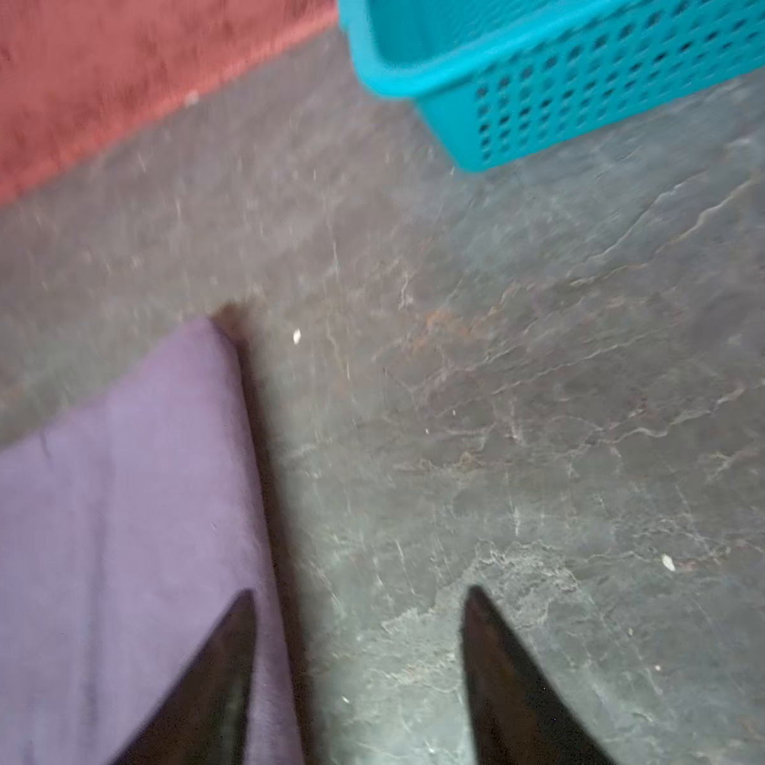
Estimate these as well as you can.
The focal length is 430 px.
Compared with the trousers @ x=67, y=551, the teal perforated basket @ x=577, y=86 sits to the right in the photo.
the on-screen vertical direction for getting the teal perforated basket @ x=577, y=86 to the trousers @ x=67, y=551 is down
